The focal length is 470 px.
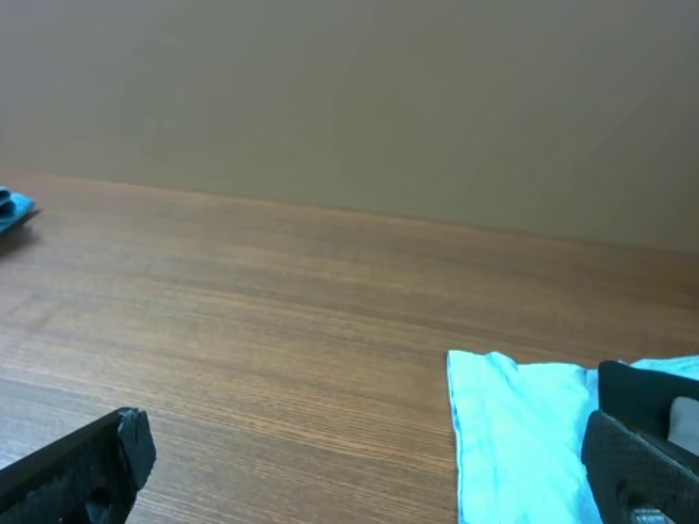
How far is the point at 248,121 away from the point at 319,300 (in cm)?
28.8

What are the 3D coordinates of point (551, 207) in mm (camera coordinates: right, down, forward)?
(251, -68, 575)

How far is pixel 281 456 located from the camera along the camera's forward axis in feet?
0.998

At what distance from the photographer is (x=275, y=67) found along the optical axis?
572 millimetres

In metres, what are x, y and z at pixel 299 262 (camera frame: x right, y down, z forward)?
(-0.054, 0.001, 0.522)

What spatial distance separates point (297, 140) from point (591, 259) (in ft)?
1.284

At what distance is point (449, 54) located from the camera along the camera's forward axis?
515mm

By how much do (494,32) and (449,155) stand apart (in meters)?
0.142

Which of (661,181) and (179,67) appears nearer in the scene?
(661,181)

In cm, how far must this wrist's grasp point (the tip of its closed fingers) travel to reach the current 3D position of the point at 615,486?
4.6

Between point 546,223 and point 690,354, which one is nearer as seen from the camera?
point 690,354

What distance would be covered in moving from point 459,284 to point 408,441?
0.701 feet

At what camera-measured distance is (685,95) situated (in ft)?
1.564

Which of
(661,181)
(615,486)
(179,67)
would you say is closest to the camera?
(615,486)

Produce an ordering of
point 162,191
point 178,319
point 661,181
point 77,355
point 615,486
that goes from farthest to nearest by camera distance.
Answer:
point 162,191 > point 661,181 > point 178,319 > point 77,355 > point 615,486

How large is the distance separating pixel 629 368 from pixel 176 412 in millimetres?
334

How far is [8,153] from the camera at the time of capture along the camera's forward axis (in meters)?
0.745

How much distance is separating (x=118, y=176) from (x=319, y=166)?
12.49 inches

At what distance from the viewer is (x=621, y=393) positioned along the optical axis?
12.87 inches

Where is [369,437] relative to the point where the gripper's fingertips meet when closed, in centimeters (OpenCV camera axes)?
(1.0, 8.4, 22.4)

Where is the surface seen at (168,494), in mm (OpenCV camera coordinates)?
(-106, 136, 280)

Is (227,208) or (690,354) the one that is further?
(227,208)

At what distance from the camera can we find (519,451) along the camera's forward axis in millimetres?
306

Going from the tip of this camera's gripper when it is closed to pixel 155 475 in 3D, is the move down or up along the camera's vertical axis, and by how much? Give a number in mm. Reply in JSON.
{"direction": "down", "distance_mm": 95}

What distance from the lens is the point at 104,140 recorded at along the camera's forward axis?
687 mm

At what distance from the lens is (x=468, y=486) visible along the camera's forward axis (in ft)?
0.936

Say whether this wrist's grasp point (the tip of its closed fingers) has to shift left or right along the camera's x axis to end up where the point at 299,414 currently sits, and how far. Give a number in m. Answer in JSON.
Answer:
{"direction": "left", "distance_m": 0.039}
